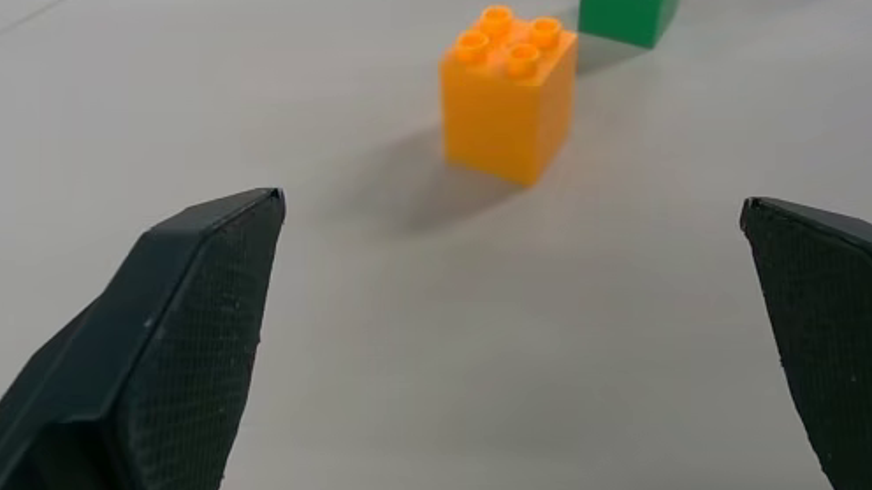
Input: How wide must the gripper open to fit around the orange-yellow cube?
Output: Approximately 40 mm.
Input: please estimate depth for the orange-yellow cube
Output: Around 188 mm.
